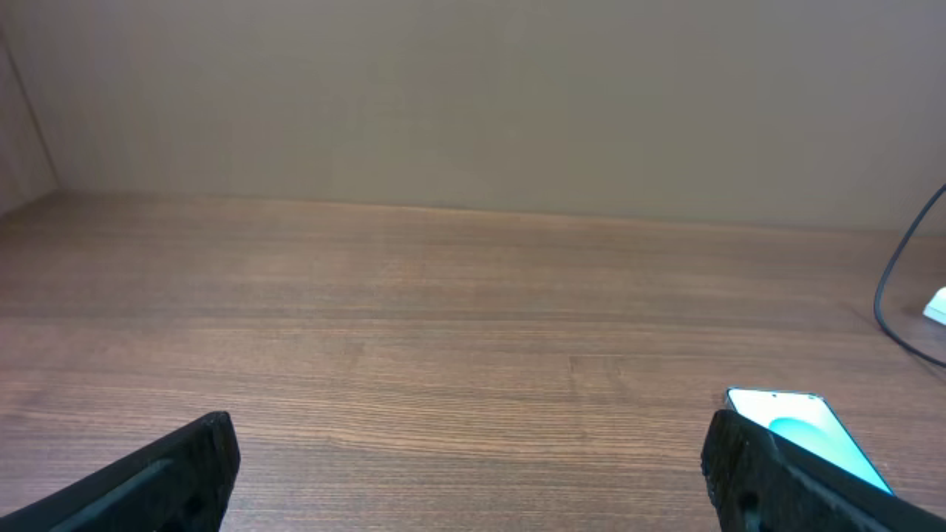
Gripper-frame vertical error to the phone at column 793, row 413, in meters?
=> Move the gripper 0.17 meters down.
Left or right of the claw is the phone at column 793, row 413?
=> Right, no doubt.
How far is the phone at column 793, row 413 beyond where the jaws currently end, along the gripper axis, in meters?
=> Approximately 0.18 meters.
